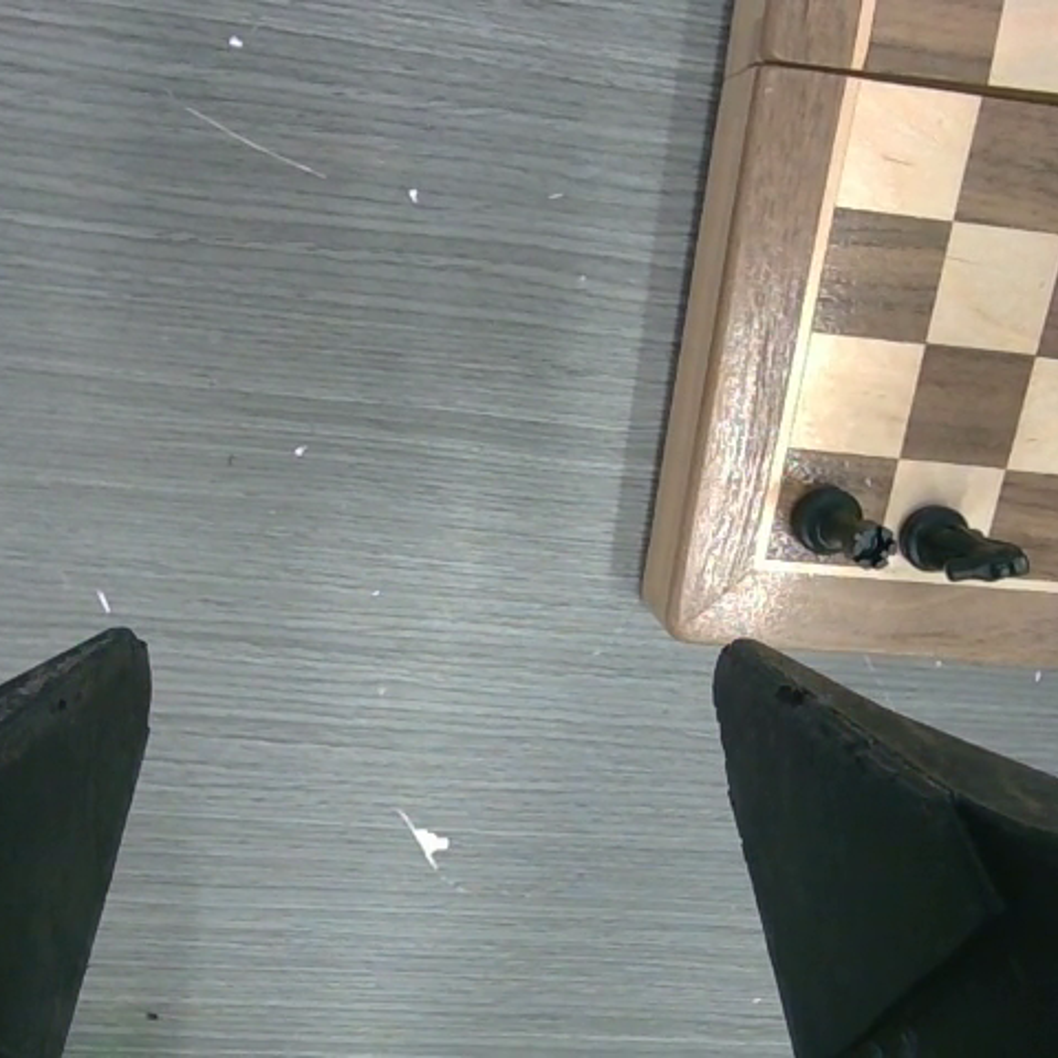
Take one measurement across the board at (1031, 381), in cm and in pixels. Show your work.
True span ≈ 14.4 cm
Edge pixels: (1009, 663), (1054, 109)
Span in the image = √((1054 − 1009)² + (663 − 109)²) = 556 px
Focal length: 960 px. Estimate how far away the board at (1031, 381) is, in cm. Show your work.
Depth = focal length × true span ÷ span in the image = 960 × 14.4 ÷ 556 = 24.9 cm
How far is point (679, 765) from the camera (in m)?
0.295
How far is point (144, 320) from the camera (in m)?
0.247
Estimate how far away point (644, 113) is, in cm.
24.4
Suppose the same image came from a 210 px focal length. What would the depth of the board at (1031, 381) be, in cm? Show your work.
Depth = focal length × true span ÷ span in the image = 210 × 14.4 ÷ 556 = 5.4 cm
